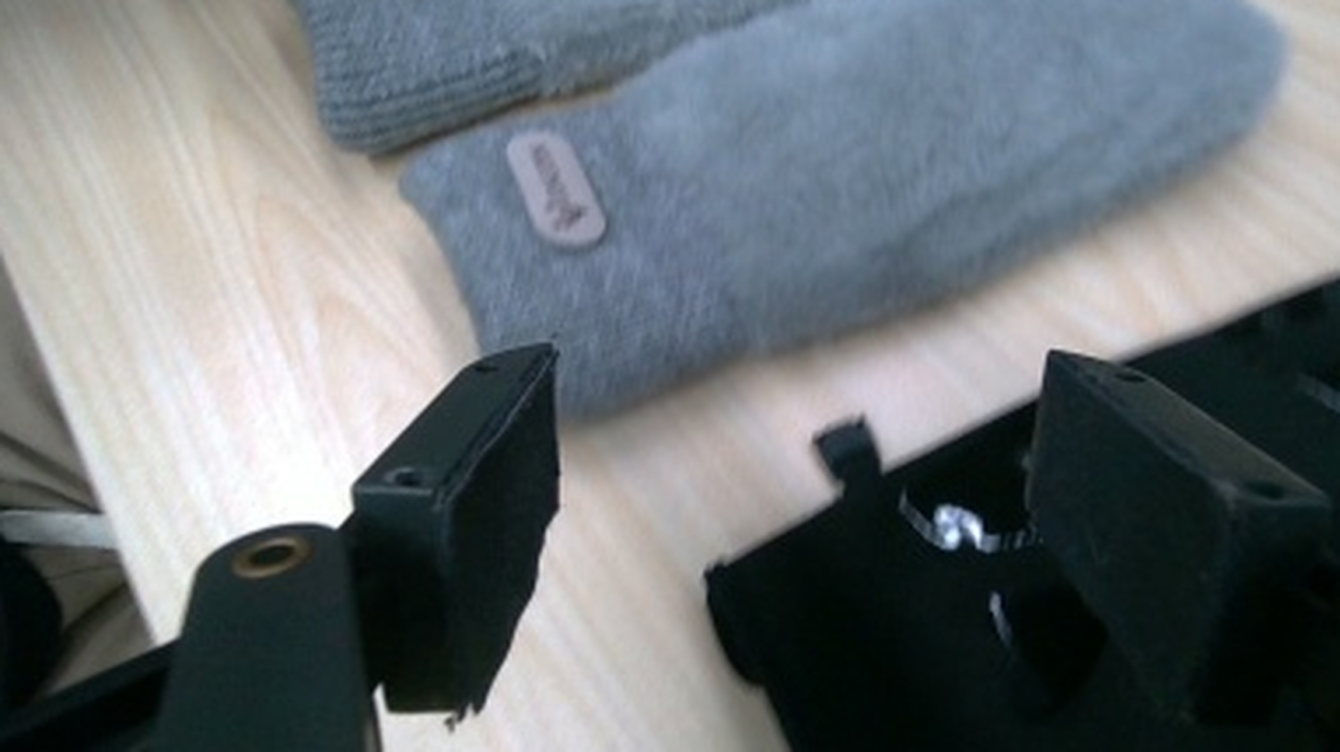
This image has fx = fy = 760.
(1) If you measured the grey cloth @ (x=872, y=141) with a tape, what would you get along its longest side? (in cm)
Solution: 21.3 centimetres end to end.
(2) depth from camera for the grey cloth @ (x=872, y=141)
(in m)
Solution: 0.187 metres.
